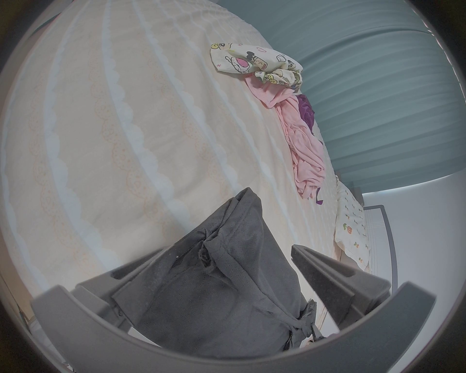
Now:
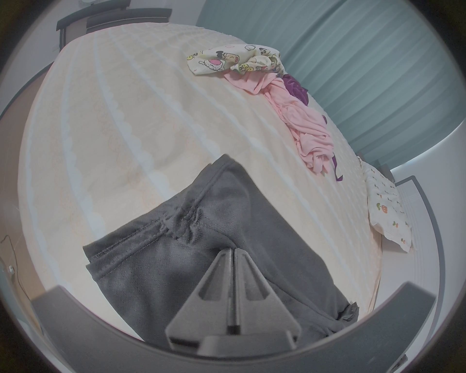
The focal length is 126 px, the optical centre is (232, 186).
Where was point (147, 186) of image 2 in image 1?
[168, 218]
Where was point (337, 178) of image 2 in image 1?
[317, 201]
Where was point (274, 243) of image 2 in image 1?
[268, 264]
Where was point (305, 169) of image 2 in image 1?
[296, 194]
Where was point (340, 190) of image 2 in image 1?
[317, 211]
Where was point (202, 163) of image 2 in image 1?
[221, 192]
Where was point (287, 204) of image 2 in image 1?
[279, 229]
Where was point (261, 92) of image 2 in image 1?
[274, 106]
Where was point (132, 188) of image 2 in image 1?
[150, 221]
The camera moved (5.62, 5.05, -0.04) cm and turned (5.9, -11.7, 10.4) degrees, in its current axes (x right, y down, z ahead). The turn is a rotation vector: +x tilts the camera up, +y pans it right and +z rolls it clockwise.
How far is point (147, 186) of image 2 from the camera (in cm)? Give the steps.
Match in image 1: (168, 218)
Lens distortion: too large to triangulate
Depth ≈ 11.4 cm
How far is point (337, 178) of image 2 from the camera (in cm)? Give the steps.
Match in image 1: (317, 201)
Lens distortion: too large to triangulate
Depth ≈ 32.1 cm
